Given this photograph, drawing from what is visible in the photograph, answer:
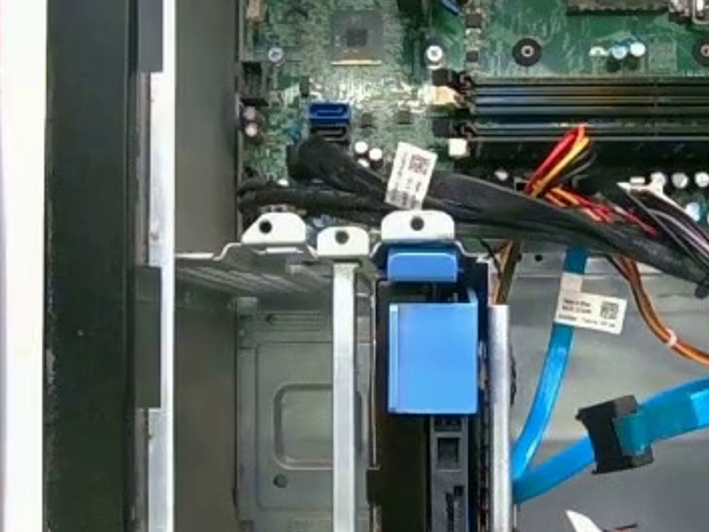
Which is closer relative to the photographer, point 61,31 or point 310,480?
point 61,31

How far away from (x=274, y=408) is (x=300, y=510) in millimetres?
45

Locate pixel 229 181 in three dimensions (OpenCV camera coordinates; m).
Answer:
(-0.049, -0.033, 0.328)

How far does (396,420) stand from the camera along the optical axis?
0.627 ft

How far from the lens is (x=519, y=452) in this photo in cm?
26.7

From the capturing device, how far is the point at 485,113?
325 millimetres

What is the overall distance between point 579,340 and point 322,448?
4.74 inches

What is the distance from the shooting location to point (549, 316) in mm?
337

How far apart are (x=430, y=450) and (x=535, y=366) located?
15.8 centimetres

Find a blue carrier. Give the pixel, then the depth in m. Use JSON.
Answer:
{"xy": [434, 358], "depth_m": 0.188}

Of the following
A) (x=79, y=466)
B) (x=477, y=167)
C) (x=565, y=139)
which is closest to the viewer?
(x=79, y=466)

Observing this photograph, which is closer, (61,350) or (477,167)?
(61,350)

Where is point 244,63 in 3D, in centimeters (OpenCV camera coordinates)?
(-4.4, -8.2, 33.5)

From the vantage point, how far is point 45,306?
181 mm

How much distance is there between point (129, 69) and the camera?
0.604ft

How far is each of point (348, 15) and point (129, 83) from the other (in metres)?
0.178

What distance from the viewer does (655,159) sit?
12.55 inches

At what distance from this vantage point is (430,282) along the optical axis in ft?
0.615
